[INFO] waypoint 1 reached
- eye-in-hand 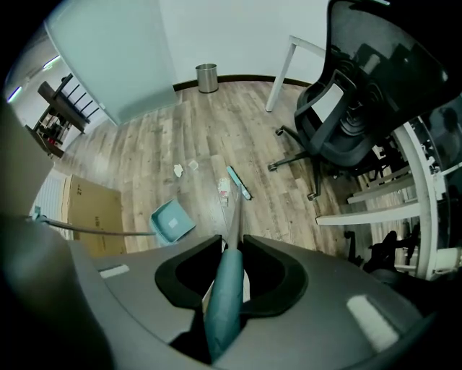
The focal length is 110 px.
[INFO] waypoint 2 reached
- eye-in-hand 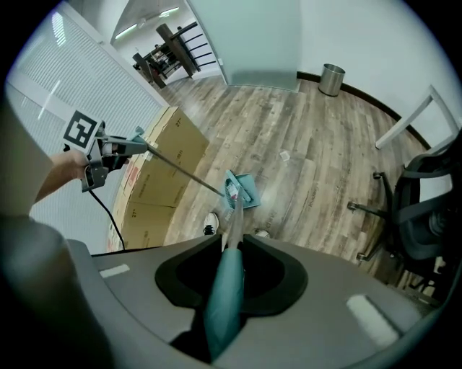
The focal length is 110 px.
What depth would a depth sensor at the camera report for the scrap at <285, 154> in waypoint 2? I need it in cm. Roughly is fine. Roughly 76 centimeters
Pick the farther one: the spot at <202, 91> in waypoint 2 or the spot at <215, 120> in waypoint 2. The spot at <202, 91> in waypoint 2
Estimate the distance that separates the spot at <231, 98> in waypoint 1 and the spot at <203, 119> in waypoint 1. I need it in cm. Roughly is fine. Roughly 45 centimeters
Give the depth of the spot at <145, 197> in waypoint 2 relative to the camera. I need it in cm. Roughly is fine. Roughly 62 centimeters
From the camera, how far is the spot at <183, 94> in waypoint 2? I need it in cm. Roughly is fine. Roughly 156 centimeters
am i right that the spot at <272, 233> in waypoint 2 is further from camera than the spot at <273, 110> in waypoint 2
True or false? False
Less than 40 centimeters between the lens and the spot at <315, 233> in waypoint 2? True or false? False
